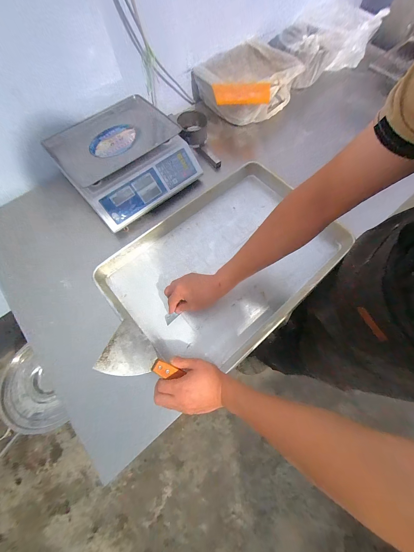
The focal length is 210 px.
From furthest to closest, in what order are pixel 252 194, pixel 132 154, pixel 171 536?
1. pixel 171 536
2. pixel 252 194
3. pixel 132 154

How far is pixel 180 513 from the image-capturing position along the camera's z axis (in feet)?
3.28

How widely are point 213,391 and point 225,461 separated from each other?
1002 mm

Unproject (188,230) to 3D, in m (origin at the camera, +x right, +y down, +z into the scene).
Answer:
(-0.055, -0.134, 0.625)

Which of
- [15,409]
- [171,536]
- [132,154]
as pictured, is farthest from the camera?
[171,536]

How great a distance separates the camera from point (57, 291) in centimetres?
56.2

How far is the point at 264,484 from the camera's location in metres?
1.07

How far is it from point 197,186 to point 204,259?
0.26 metres

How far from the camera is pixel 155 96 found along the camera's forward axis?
0.77 metres

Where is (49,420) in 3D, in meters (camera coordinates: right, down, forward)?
(-0.588, 0.540, 0.786)

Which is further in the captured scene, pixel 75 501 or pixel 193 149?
pixel 75 501

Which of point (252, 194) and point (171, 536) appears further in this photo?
point (171, 536)

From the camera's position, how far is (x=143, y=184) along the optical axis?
0.60 metres

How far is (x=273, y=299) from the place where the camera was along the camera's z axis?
0.55m

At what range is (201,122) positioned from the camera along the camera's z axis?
2.406 ft

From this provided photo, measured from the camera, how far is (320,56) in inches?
30.03

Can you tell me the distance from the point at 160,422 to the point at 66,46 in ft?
3.14

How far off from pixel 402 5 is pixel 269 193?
1078mm

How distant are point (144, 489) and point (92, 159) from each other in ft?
4.69

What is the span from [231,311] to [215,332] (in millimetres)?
66

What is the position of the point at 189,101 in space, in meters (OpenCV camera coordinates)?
(-0.069, -0.701, 0.847)

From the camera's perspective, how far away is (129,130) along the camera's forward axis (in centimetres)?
62.4

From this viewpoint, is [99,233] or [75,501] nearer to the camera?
[99,233]
